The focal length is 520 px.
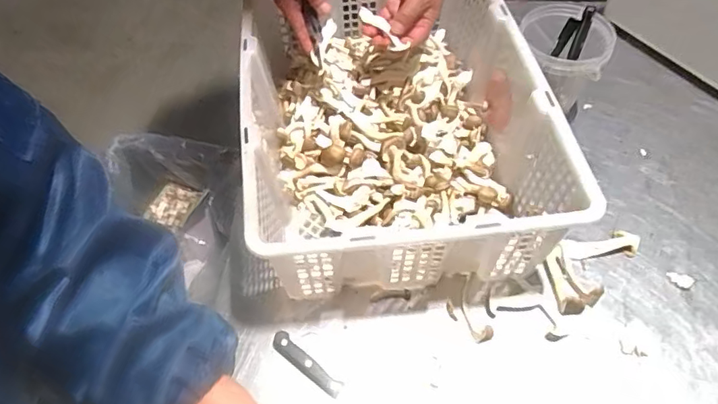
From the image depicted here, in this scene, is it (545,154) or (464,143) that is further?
(464,143)

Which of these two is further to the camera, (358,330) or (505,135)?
(505,135)

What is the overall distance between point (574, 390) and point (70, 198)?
21.02 inches

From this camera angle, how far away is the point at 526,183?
66.5 centimetres

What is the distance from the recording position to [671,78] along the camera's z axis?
2.880 feet

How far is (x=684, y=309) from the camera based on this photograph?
26.11 inches

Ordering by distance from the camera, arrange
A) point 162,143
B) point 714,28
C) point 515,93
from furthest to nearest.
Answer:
1. point 162,143
2. point 714,28
3. point 515,93

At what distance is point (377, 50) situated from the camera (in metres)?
0.81

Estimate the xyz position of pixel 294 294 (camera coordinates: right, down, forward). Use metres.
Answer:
(-0.082, 0.112, 0.637)

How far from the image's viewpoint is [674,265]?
0.69 meters

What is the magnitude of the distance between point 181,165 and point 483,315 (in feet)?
2.44

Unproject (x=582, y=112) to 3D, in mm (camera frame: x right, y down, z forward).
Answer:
(336, -139, 831)

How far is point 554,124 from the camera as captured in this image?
600mm

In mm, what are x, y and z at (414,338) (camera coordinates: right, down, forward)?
(60, 156, 625)

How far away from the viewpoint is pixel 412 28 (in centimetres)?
73.2

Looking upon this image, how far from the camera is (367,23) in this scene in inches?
28.73

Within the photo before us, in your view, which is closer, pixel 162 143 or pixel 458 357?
pixel 458 357

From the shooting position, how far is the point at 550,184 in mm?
624

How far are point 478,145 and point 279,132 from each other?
0.29m

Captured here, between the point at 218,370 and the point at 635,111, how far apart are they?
2.478 feet

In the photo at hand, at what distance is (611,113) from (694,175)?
0.14 m

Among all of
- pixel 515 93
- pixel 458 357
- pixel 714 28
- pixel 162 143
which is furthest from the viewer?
pixel 162 143

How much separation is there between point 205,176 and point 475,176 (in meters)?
0.63
